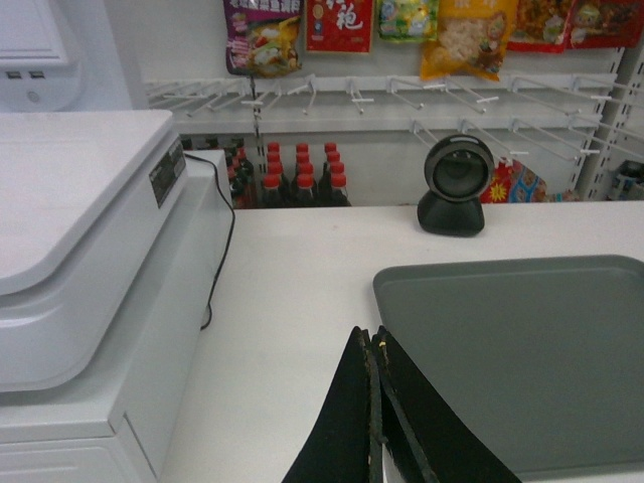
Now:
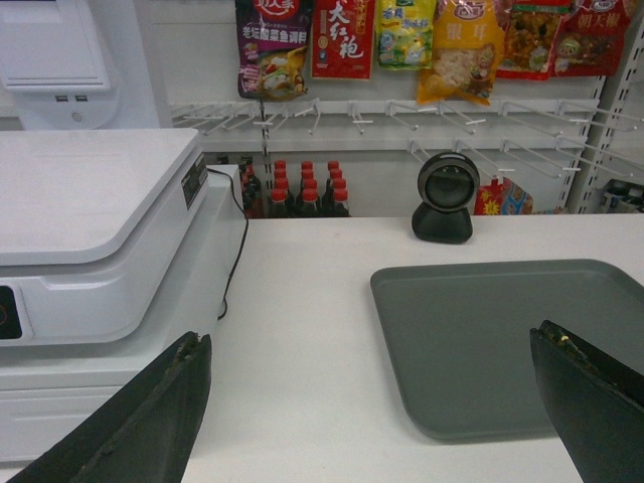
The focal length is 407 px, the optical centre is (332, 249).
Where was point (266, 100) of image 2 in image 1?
[257, 76]
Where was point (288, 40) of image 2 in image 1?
[279, 9]
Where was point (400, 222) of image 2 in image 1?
[405, 212]
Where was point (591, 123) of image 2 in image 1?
[606, 99]
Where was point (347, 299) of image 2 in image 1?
[347, 303]
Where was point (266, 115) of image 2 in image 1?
[257, 93]
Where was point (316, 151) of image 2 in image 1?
[312, 132]
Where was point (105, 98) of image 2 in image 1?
[64, 74]
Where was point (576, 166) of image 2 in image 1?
[590, 147]
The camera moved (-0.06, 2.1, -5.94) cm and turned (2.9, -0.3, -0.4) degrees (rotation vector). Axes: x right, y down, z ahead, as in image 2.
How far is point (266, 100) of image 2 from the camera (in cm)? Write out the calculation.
Same point in image 1: (257, 76)
Lens distortion: small
Corrected for the turn = (257, 76) rotated by (-2.9, 0.3, 0.4) degrees = (262, 99)
Parallax in x = 262 - 266 = -4 px, too small to triangulate
Depth ≈ 99.3 cm
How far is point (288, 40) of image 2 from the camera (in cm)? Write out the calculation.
Same point in image 1: (279, 9)
Lens distortion: small
Corrected for the turn = (279, 9) rotated by (-2.9, 0.3, 0.4) degrees = (284, 36)
Parallax in x = 284 - 288 = -4 px, too small to triangulate
Depth ≈ 90.3 cm
